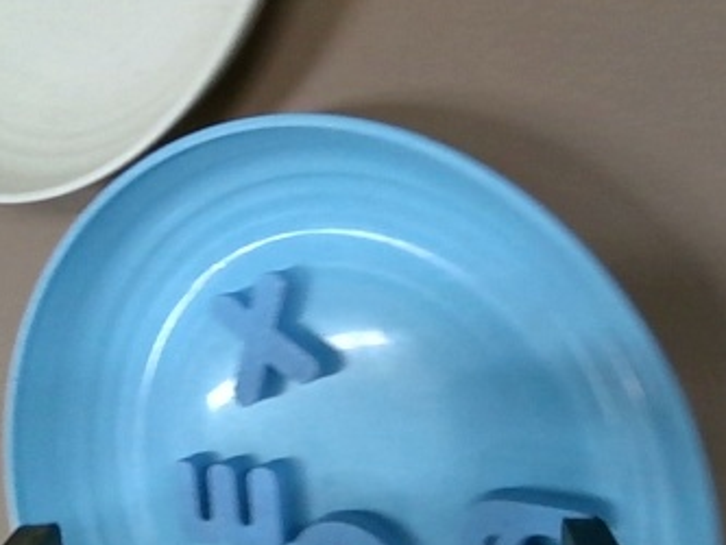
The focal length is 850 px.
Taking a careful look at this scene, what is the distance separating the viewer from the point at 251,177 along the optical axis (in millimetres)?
220

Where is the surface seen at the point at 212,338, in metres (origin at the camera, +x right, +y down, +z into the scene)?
(-0.043, 0.019, 0.243)

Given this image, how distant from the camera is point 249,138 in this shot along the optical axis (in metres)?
0.209

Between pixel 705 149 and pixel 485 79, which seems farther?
pixel 485 79

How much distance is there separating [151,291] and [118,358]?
0.025 meters

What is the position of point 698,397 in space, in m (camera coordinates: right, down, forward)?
(0.075, 0.028, 0.189)

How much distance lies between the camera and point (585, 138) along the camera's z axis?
0.194 meters

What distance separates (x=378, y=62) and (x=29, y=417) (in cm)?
14.8

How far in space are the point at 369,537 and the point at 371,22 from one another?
0.432ft

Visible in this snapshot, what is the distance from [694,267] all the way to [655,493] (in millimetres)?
50

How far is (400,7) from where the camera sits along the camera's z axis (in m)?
0.211

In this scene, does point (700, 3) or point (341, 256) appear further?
point (341, 256)

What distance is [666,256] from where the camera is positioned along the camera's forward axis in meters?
0.189

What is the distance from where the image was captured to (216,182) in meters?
0.223

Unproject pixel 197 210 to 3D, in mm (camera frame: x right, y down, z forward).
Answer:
(-45, -17, 231)

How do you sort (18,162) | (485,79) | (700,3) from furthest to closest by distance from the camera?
(18,162)
(485,79)
(700,3)

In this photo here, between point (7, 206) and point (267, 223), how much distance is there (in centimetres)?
10.9

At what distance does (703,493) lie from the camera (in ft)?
0.546

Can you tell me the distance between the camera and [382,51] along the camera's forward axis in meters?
0.215

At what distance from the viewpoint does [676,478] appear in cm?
17.2

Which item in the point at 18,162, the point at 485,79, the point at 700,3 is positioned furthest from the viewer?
the point at 18,162

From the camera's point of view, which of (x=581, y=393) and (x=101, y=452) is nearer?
(x=581, y=393)

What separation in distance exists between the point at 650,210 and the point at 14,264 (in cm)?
20.5
